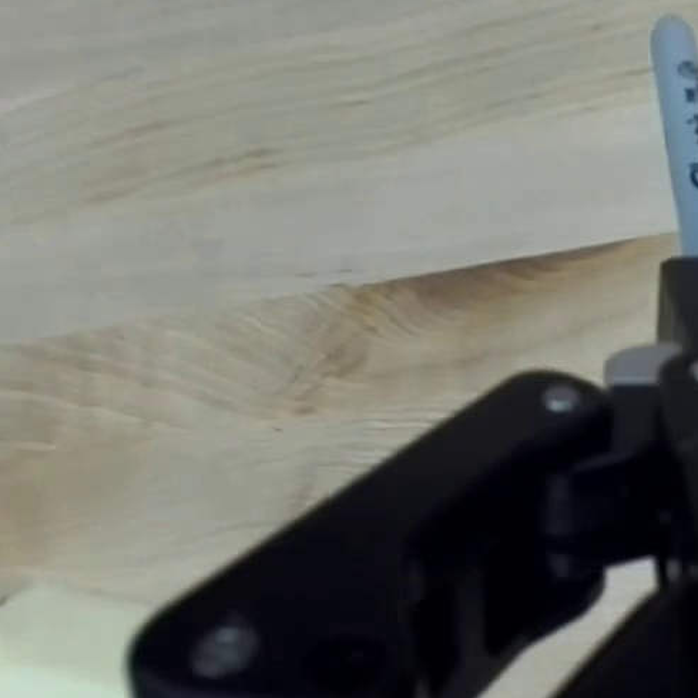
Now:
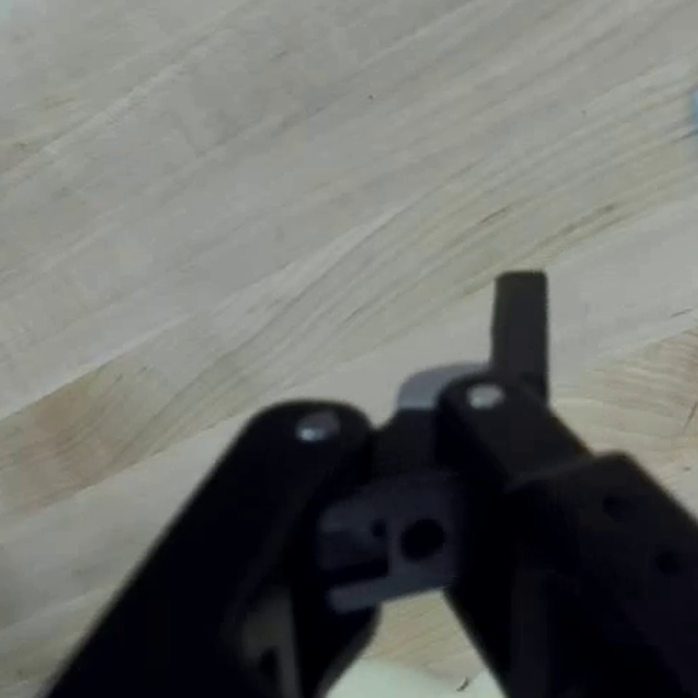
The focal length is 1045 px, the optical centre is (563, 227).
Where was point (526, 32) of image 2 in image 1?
out of view
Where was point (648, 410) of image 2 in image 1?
[254, 363]
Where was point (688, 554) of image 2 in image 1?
on the gripper
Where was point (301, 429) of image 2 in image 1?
on the gripper
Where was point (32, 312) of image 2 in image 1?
out of view
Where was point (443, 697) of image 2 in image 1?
out of view
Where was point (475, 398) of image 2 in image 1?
on the gripper
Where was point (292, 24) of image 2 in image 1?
out of view
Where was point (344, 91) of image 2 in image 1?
out of view
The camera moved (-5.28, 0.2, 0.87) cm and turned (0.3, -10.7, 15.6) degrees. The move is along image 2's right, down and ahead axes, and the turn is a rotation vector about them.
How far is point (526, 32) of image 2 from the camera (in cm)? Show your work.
Same point in image 1: out of view, so can't triangulate
Depth by eye ≈ 34.1 cm
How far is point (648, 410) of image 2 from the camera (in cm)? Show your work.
Same point in image 1: (254, 363)
Lens distortion: small
Without the rotation = (254, 363) rotated by (-0.3, 10.7, -15.6) degrees = (501, 414)
Disparity in x = 501 − 648 = -147 px
Pixels from centre = 501 − 563 = -62 px
Depth = (focal length × move right − pixels from centre × move ahead) / disparity = (1045 × (-5.28) − (-62) × 0.87) / (-147) = (-5517.6 − (-53.94)) / (-147) = -5463.66 / (-147) = 37.2 cm
